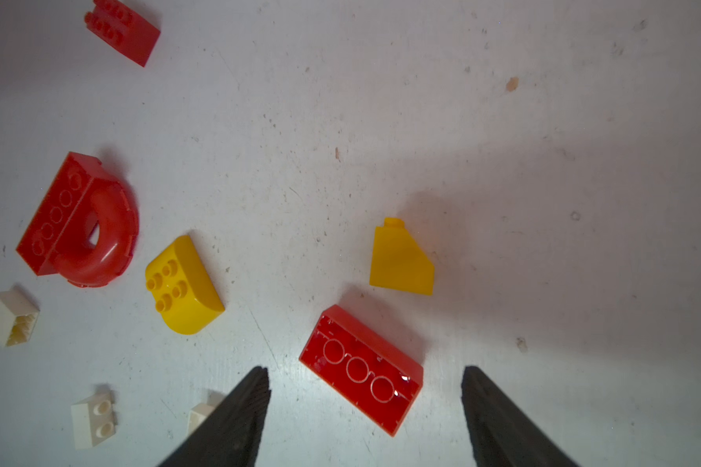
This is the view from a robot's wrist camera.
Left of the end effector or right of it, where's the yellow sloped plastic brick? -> Looks like right.
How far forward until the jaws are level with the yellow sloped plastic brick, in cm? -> 5.2 cm.
